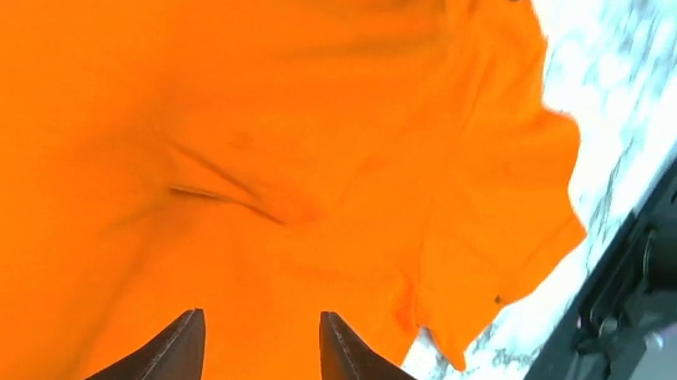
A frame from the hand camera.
Under 200 mm from my fingertips to the orange fabric located at (267,141)?
A. No B. Yes
B. Yes
